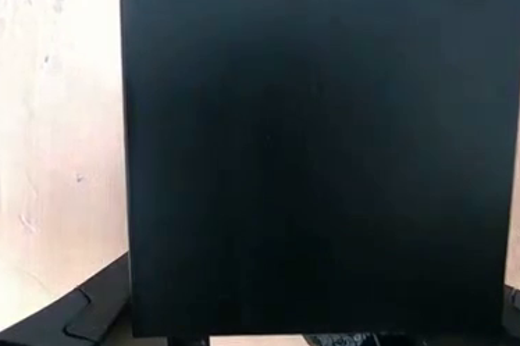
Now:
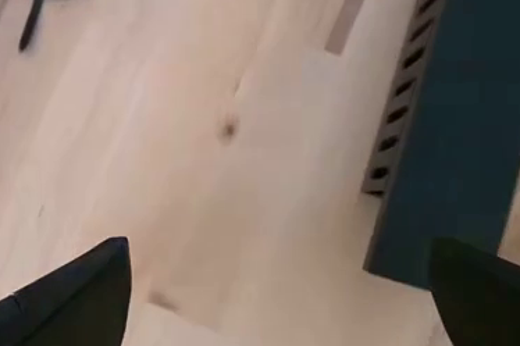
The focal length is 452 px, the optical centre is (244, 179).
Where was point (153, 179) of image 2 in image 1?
out of view
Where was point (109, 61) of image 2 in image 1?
out of view
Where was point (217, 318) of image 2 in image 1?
out of view
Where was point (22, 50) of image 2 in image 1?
out of view
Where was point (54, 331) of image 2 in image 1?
on the gripper
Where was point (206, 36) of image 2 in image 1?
out of view
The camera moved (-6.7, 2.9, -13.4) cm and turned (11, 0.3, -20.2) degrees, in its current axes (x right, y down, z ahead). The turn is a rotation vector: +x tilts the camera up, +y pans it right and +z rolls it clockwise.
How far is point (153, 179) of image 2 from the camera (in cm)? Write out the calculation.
In image 1: out of view, so can't triangulate
Depth: about 23.8 cm
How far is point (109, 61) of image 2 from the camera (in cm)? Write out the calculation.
In image 1: out of view, so can't triangulate
Depth: about 24.0 cm
